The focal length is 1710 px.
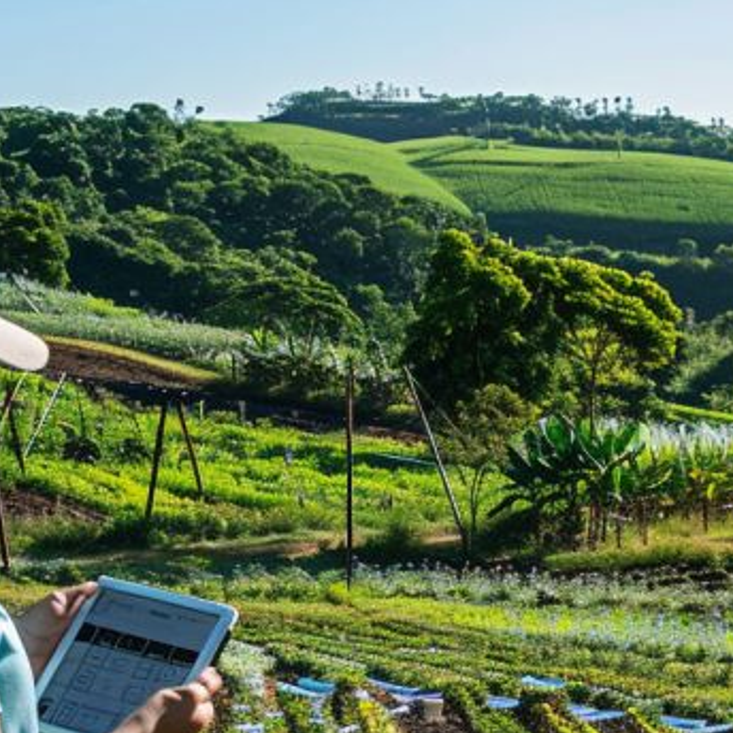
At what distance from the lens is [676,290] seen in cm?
5419

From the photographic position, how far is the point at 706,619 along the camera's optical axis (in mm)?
12225

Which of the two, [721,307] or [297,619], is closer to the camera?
[297,619]

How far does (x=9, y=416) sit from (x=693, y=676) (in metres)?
8.62

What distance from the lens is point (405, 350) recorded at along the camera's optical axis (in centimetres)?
2248

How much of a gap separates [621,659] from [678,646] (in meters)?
0.67

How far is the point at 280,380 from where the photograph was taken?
2151 cm

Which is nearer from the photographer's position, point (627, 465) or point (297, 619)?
point (297, 619)

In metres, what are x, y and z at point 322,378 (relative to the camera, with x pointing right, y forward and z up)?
(-0.55, 21.54, -0.15)

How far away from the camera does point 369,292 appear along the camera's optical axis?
131 feet

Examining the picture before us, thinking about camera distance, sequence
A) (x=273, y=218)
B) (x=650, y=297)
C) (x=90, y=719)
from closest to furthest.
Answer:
(x=90, y=719)
(x=650, y=297)
(x=273, y=218)

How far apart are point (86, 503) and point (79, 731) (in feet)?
48.0

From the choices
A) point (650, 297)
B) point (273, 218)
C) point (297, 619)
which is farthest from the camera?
point (273, 218)

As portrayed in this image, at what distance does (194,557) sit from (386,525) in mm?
2181

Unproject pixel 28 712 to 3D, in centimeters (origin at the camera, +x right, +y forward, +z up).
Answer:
(-32, 163, -33)

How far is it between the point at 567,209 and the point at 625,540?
174 ft

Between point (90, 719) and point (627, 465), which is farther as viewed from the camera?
point (627, 465)

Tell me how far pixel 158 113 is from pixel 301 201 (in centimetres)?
762

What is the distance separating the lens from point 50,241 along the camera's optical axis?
95.1 ft

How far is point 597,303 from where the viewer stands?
21614mm

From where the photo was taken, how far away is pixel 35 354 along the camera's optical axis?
1.84 meters

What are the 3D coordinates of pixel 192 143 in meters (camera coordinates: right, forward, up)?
(-4.52, 44.53, 5.79)

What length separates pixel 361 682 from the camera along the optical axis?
849 cm
